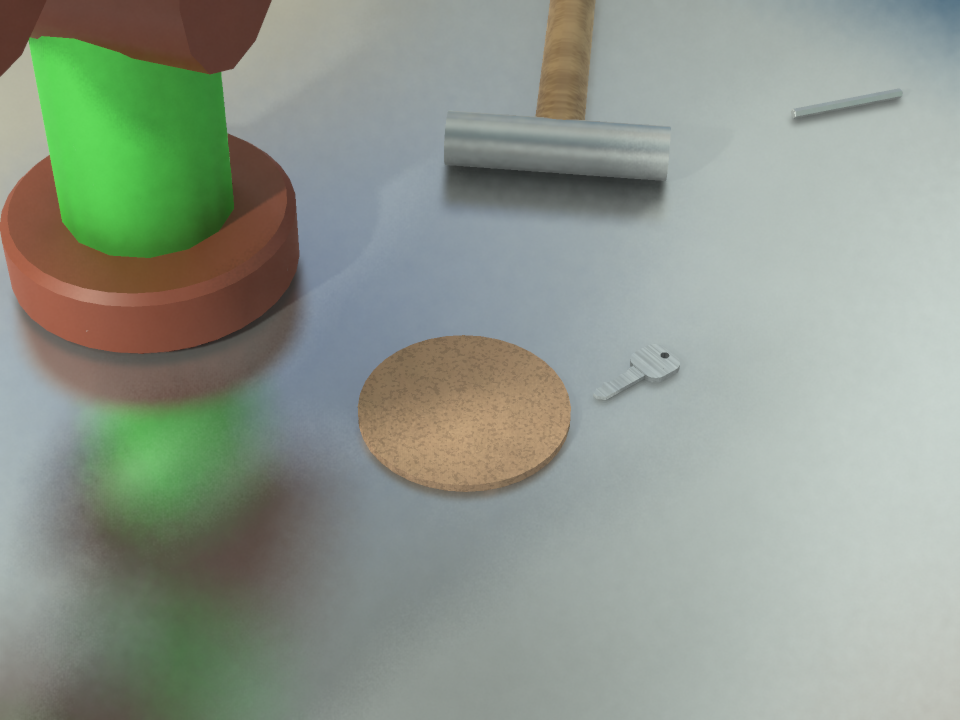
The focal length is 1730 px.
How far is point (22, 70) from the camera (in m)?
0.918
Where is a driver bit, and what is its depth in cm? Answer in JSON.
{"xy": [846, 103], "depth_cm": 90.4}
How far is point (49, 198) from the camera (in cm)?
78.2
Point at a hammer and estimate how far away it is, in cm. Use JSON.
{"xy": [560, 118], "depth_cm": 85.1}
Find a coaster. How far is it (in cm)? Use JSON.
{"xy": [464, 413], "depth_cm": 72.9}
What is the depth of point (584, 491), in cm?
70.3
